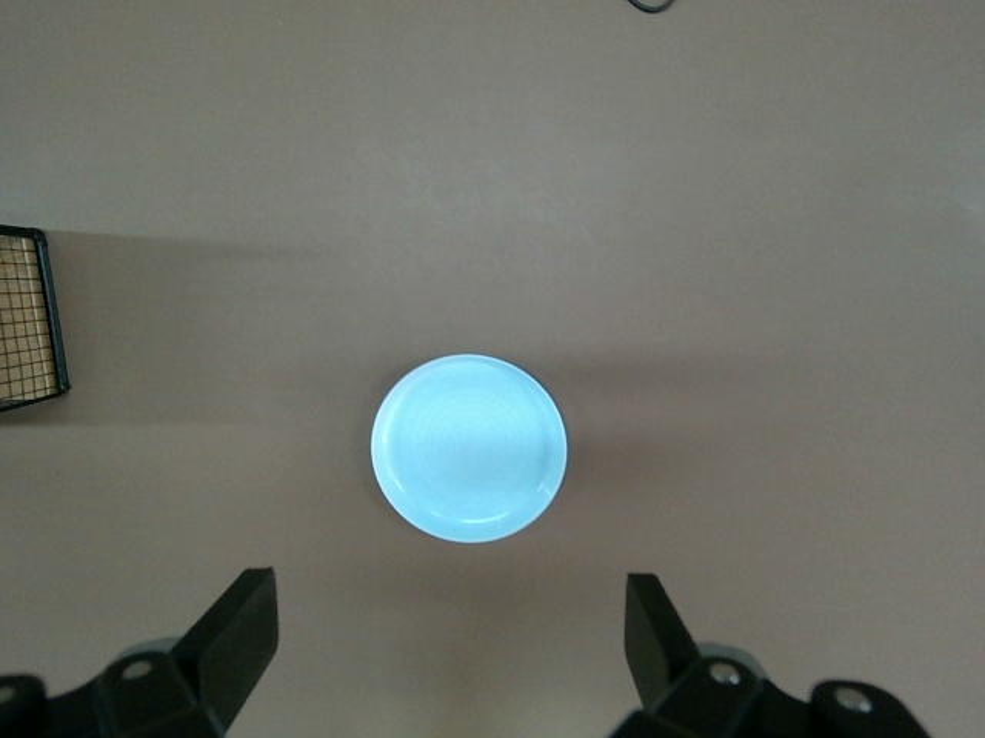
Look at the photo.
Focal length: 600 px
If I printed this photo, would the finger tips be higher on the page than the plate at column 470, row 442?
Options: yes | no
no
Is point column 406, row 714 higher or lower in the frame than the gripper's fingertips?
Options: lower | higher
lower
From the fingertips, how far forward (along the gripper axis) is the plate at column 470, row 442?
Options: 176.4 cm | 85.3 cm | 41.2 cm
41.2 cm
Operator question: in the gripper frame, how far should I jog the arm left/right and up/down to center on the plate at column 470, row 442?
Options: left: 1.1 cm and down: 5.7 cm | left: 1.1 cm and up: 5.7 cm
left: 1.1 cm and down: 5.7 cm
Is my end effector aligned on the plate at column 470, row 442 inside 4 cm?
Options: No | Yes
No
